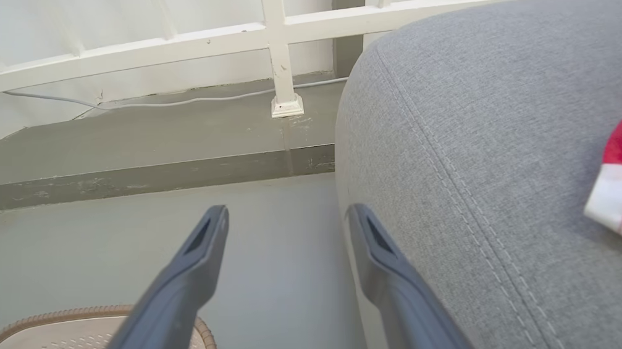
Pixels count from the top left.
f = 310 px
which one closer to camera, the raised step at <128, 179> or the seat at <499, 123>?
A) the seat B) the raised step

A) the seat

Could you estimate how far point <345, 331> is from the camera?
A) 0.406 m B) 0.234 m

A) 0.406 m

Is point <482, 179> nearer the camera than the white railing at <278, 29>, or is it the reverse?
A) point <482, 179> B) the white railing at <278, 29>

A) point <482, 179>

